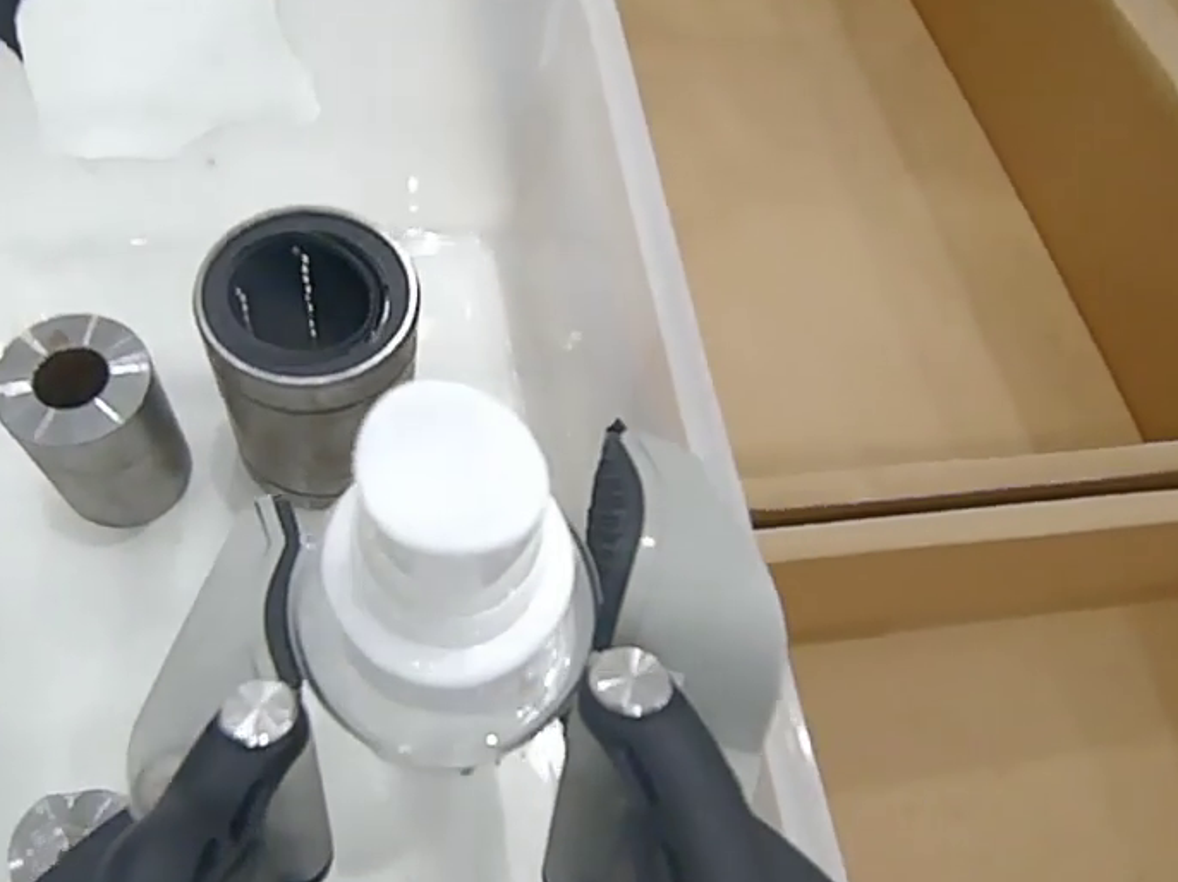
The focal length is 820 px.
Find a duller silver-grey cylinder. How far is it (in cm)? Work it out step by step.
Position in the image: (88, 412)
Opposite edges: (26, 329), (174, 505)
Apparent size = sqrt((174 - 26)^2 + (505 - 329)^2) = 230 px
Actual size ≈ 6.0 cm
Depth = focal length * actual size / apparent size = 820 * 6.0 / 230 = 21.4 cm
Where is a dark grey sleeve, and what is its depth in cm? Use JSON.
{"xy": [306, 313], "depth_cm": 21.6}
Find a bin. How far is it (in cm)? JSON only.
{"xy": [641, 141], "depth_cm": 18.1}
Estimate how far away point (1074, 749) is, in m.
0.231
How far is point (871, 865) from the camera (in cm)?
21.4
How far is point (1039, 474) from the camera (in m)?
0.192
